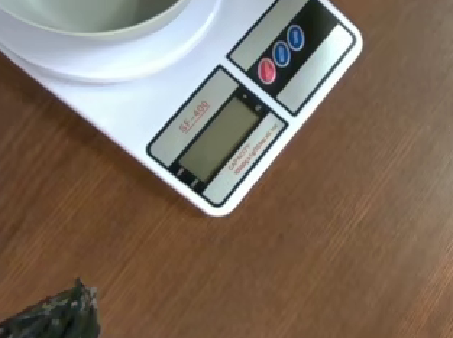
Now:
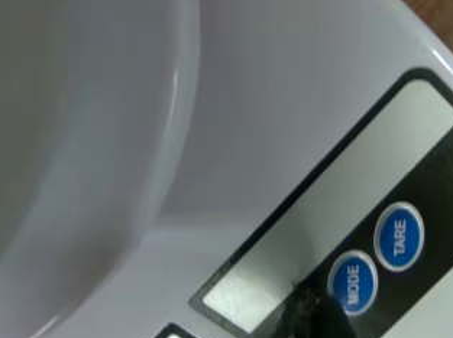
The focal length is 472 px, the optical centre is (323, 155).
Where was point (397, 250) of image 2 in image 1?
[295, 42]
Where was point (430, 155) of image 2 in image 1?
[302, 9]
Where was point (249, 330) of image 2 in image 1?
[246, 70]
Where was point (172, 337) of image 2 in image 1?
[220, 69]
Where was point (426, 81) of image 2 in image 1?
out of view
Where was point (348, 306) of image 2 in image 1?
[280, 62]
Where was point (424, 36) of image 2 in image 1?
out of view
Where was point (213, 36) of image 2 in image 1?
out of view
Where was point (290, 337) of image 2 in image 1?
on the gripper
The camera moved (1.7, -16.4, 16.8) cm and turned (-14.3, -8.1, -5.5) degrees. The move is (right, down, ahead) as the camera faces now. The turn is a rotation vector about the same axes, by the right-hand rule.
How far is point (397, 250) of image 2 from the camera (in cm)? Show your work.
Match in image 1: (295, 42)
Lens distortion: small
Corrected for the turn = (295, 42) rotated by (14.3, 8.1, 5.5) degrees = (381, -93)
Shift in y = -93 - 250 = -343 px
Pixels from centre = -93 - 155 = -248 px
Depth = (focal length * move down - pixels from centre * move ahead) / shift = (472 * (-16.4) - (-248) * 16.8) / (-343) = (-7740.8 - (-4166.4)) / (-343) = -3574.4 / (-343) = 10.4 cm
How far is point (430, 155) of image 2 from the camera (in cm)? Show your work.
Match in image 1: (302, 9)
Lens distortion: small
Corrected for the turn = (302, 9) rotated by (14.3, 8.1, 5.5) degrees = (393, -134)
Shift in y = -134 - 155 = -289 px
Pixels from centre = -134 - 155 = -289 px
Depth = (focal length * move down - pixels from centre * move ahead) / shift = (472 * (-16.4) - (-289) * 16.8) / (-289) = (-7740.8 - (-4855.2)) / (-289) = -2885.6 / (-289) = 10.0 cm
